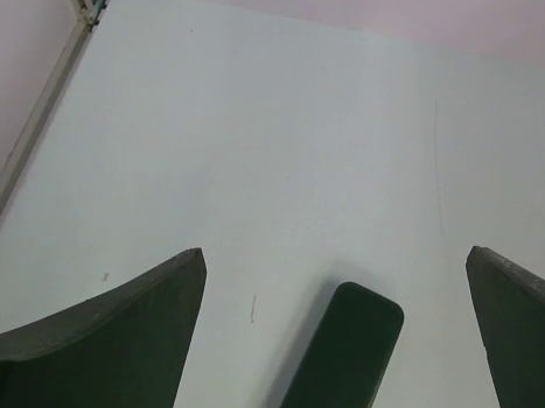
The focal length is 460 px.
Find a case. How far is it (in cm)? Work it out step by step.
Location: (336, 378)
Opposite edges: (298, 367), (373, 400)
Size in pixels = sqrt((373 - 298)**2 + (400 - 367)**2) = 82 px
Actual size ~ 6.9 cm
Depth = focal length * actual size / size in pixels = 460 * 6.9 / 82 = 38.7 cm
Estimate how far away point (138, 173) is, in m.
0.466
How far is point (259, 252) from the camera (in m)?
0.452
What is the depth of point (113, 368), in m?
0.089
